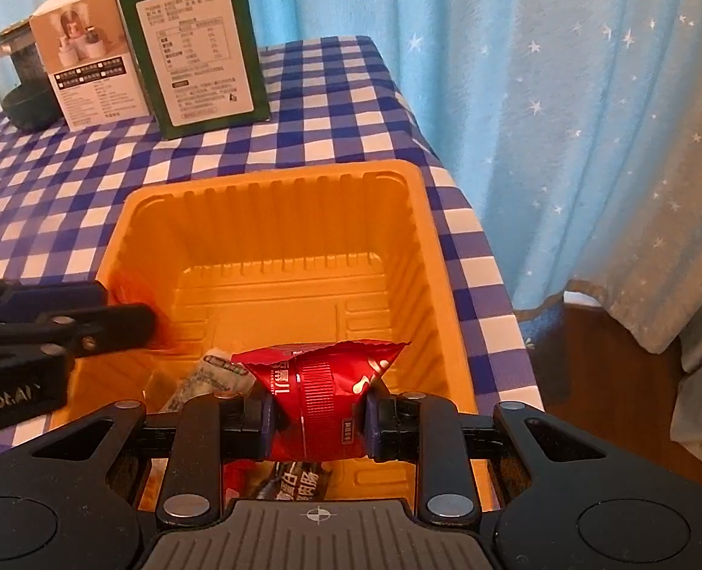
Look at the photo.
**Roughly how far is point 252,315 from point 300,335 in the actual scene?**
Approximately 3.9 cm

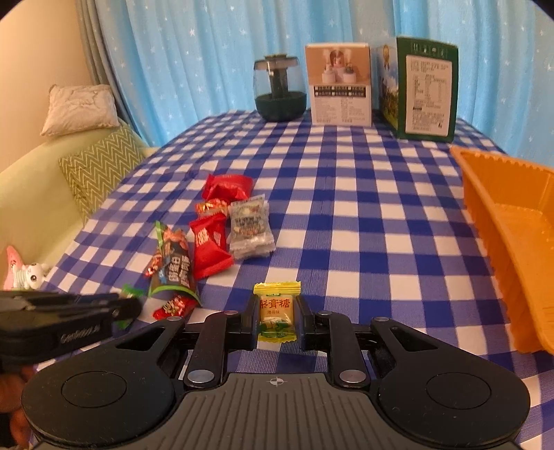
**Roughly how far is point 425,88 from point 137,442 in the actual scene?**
Approximately 53.5 cm

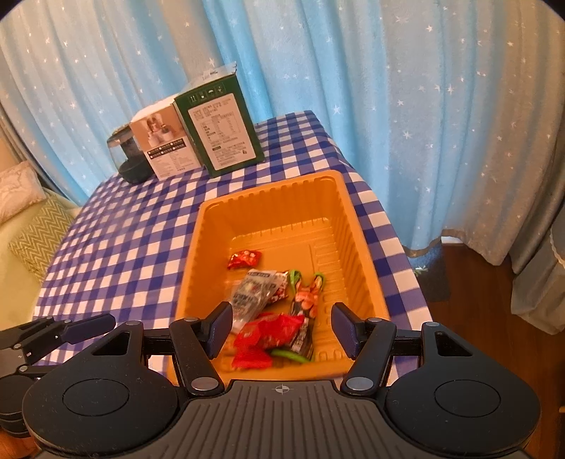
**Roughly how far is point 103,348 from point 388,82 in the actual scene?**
Approximately 83.4 cm

